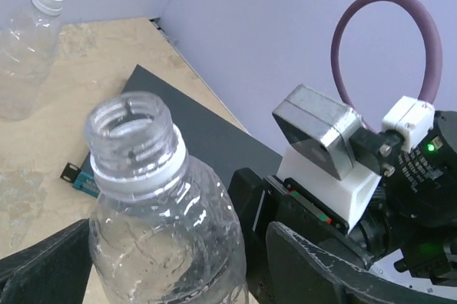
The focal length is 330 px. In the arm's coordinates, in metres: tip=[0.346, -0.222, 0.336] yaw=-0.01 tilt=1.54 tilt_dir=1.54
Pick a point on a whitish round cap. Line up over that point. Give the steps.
Whitish round cap: at (49, 8)
Where the gripper would land: (180, 227)
Gap right in the image ≈ -0.115 m
Gap up in the image ≈ 0.301 m
Image right, in the arm's axes = (cos(yaw), sin(yaw)) = (cos(-0.01), sin(-0.01)) = (1.000, -0.010)
Image up, in the arm's axes = (-sin(yaw), cos(yaw)) = (0.010, 1.000)
Move = gap right · image right + gap up · image up = -0.115 · (1.000, -0.010) + 0.301 · (0.010, 1.000) = (-0.112, 0.302) m
Target = tip + move = (0.346, -0.222) + (-0.112, 0.302) = (0.234, 0.080) m
Distance to move = √((-0.112)² + 0.302²) = 0.322 m
Lined up to begin with (within 0.02 m)? 0.322 ≥ 0.02, so no
